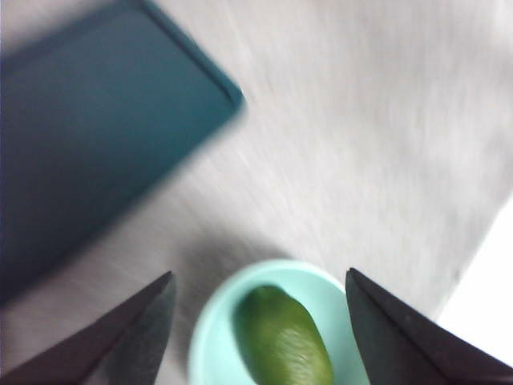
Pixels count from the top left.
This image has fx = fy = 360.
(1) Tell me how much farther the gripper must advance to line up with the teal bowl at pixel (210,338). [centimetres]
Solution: 9.9
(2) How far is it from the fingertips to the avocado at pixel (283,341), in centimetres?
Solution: 12.3
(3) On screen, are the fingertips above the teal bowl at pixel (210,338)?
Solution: yes
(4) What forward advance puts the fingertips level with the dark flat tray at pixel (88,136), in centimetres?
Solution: 17.6
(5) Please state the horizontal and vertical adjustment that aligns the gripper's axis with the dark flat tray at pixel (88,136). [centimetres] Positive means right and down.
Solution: [-13.6, -1.2]
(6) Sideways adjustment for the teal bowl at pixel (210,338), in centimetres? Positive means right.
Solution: -3.8
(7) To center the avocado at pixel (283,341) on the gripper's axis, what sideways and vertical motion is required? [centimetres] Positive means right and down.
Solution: [1.2, 9.6]
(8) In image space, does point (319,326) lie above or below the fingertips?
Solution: below
